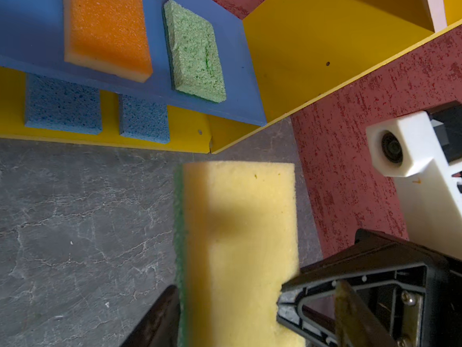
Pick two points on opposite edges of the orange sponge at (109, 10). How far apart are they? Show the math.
Actual span ≈ 7.4 cm
Edge pixels: (64, 12), (142, 9)
Span in the image = sqrt((142 - 64)^2 + (12 - 9)^2) = 78 px
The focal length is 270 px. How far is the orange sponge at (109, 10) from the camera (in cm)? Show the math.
Depth = focal length * actual span / span in the image = 270 * 7.4 / 78 = 25.6 cm
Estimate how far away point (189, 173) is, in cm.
10.1
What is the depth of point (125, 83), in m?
0.26
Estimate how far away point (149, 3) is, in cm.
32.7
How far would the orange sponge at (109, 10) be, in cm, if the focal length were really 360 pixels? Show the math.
Depth = focal length * actual span / span in the image = 360 * 7.4 / 78 = 34.2 cm
